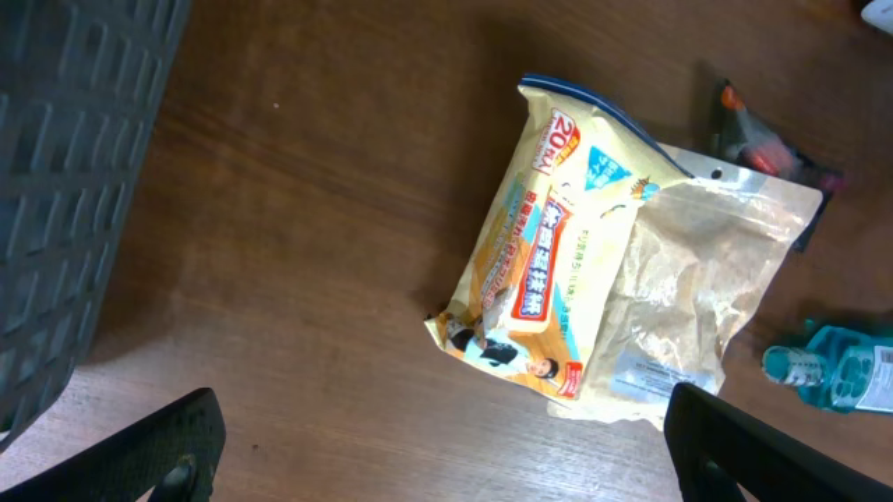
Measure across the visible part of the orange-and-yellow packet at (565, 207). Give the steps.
Physical span ≈ 19.4 cm
Endpoints: (485, 371), (615, 107)
Span in the image = √((615 - 485)² + (371 - 107)²) = 294 px
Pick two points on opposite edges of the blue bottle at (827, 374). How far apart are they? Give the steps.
Physical span ≈ 6.6 cm
Endpoints: (826, 408), (829, 326)
Span in the image = √((829 - 826)² + (408 - 326)²) = 82 px
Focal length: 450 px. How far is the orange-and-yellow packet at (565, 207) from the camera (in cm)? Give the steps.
Depth = focal length × physical span / span in the image = 450 × 19.4 / 294 = 29.7 cm
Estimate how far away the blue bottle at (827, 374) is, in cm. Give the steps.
Depth = focal length × physical span / span in the image = 450 × 6.6 / 82 = 36.2 cm
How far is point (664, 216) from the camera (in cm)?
33.9
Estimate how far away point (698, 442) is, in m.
0.08
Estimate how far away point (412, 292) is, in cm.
34.2
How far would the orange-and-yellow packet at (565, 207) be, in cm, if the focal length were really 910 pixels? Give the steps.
Depth = focal length × physical span / span in the image = 910 × 19.4 / 294 = 60.0 cm
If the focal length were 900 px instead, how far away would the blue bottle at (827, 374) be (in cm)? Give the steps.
Depth = focal length × physical span / span in the image = 900 × 6.6 / 82 = 72.4 cm
